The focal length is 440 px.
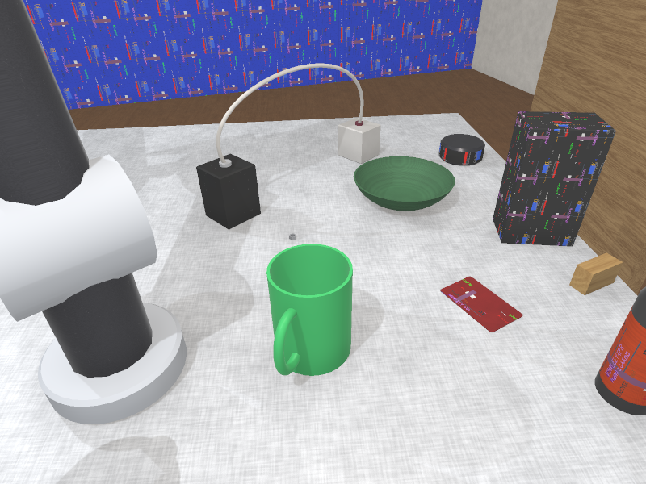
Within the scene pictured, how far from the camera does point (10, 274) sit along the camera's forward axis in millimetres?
311

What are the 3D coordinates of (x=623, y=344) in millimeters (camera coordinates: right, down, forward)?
(269, 91, 394)

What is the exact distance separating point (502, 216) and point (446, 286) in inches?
6.30

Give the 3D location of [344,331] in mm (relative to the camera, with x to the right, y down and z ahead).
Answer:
(21, 89, 442)

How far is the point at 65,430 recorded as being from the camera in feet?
1.35

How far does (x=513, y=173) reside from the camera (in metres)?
0.60

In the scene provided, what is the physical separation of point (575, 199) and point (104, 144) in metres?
0.92

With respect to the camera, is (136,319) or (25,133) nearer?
(25,133)

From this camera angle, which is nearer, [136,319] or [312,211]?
[136,319]

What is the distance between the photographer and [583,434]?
39.8cm

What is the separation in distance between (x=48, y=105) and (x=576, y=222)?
62.5 centimetres

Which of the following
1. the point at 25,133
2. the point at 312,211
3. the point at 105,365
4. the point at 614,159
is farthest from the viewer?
the point at 614,159

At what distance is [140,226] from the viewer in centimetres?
35.9

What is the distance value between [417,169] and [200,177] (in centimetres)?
37.5

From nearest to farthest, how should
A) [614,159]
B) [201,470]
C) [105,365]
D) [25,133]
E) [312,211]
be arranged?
1. [25,133]
2. [201,470]
3. [105,365]
4. [312,211]
5. [614,159]

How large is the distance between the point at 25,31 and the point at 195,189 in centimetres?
48.7

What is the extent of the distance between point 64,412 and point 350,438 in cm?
26.6

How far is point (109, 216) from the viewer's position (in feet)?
1.13

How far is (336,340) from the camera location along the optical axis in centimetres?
43.8

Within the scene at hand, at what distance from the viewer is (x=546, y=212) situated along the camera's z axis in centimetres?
60.5

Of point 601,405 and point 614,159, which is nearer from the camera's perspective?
point 601,405

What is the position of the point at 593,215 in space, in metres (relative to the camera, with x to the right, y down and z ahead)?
(0.915, -0.089, 1.494)

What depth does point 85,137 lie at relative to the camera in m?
1.02
